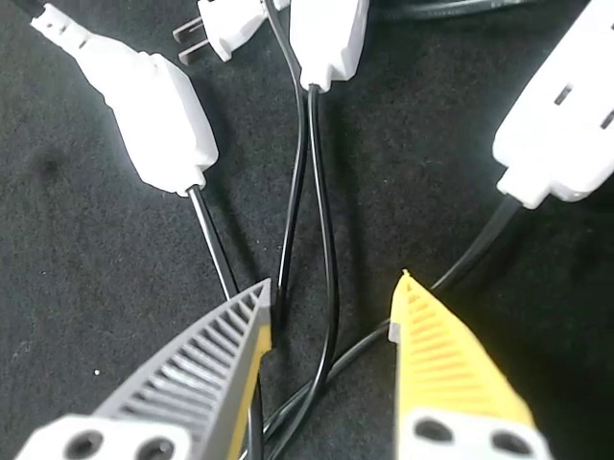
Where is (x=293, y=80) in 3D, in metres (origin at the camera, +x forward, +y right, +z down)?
(0.167, -0.005, -0.058)

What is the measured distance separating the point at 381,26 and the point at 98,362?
0.591ft

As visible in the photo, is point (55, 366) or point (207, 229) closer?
point (207, 229)

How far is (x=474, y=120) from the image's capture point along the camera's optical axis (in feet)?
0.452

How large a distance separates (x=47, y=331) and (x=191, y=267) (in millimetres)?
88

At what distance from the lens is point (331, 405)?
5.72 inches

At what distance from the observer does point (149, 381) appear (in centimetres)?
8.9

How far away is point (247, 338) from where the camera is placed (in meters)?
0.103

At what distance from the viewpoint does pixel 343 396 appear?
14.4 cm

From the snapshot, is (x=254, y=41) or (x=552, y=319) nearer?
(x=552, y=319)

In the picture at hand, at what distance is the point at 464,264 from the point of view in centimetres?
13.3

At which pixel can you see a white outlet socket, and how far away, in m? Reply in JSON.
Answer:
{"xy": [566, 125], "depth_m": 0.110}

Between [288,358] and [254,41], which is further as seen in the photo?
[254,41]

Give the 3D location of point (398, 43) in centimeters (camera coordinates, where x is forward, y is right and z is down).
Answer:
(15.2, 3.2, -6.5)

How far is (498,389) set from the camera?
0.279ft

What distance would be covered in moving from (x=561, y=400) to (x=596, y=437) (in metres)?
0.012

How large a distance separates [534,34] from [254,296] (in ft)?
0.383

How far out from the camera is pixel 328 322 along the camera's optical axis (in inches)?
5.79
